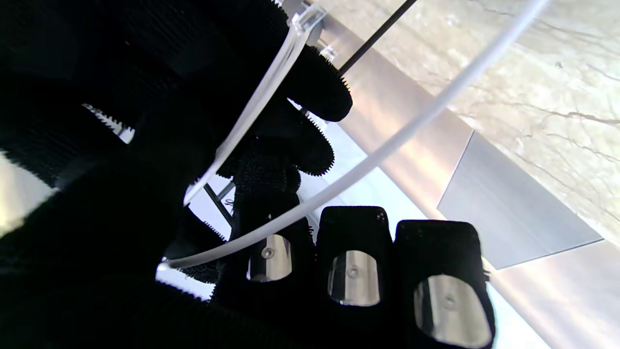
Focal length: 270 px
lens-to-pixel (458, 39) distance:
0.265 meters
lens-to-pixel (567, 240) distance:
0.352 meters
lens-to-pixel (107, 128) distance:
0.078 meters
lens-to-pixel (552, 313) distance:
0.360 meters
lens-to-pixel (468, 143) distance:
0.410 meters
lens-to-pixel (570, 291) distance:
0.352 meters
Euclidean distance pixel (107, 128) to pixel (458, 39):
0.313 meters
pixel (415, 101) depth value:
0.442 meters
